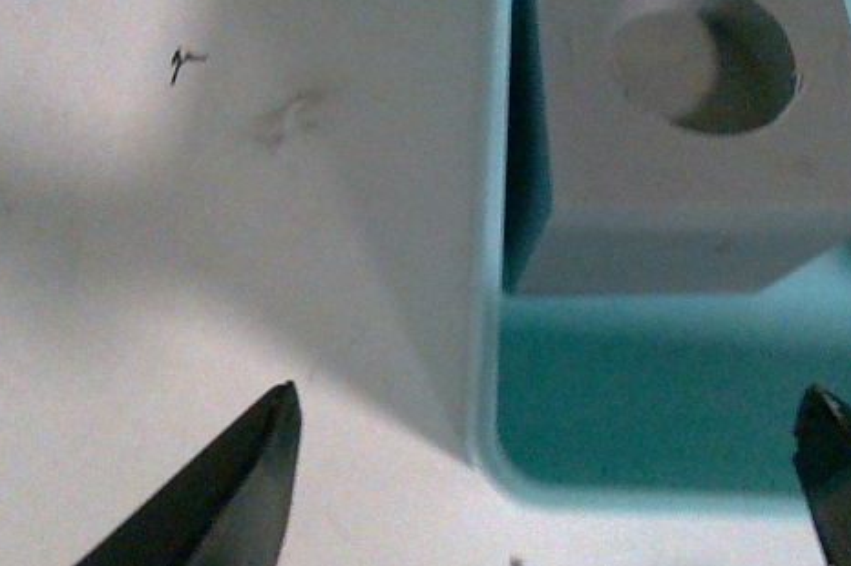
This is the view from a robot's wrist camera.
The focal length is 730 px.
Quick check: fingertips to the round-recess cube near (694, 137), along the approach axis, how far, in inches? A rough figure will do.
4
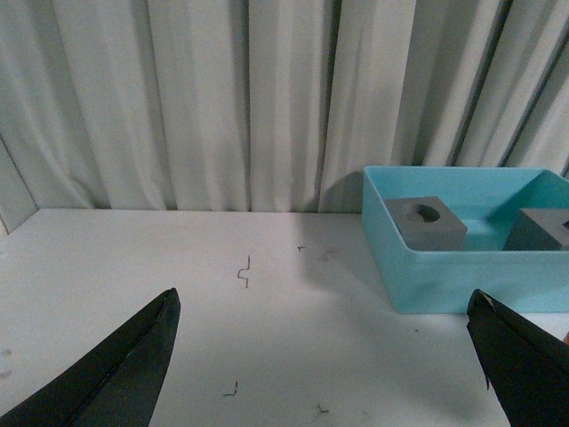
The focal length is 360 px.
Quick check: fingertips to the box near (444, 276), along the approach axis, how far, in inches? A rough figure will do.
9
